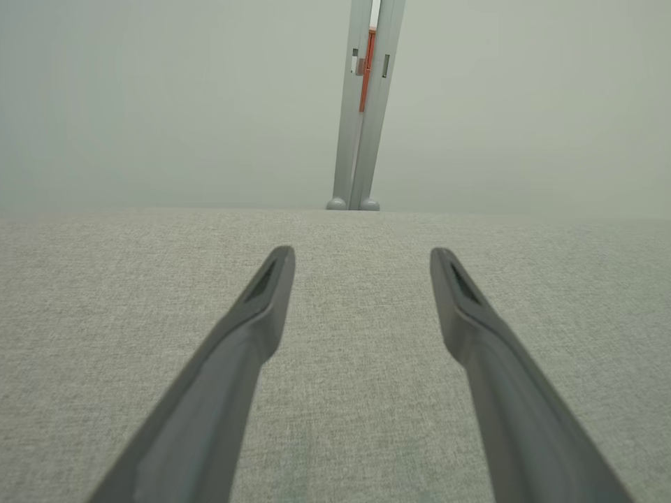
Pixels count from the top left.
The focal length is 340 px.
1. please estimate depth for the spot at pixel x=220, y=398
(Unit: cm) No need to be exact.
about 6cm
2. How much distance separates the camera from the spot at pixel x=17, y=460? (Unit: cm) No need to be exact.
about 14cm
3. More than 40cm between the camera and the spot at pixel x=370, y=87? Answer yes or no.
yes
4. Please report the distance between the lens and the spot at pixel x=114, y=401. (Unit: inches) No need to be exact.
about 6in
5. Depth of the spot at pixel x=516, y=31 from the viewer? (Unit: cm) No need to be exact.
about 54cm
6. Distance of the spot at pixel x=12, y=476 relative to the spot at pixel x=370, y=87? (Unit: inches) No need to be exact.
about 23in
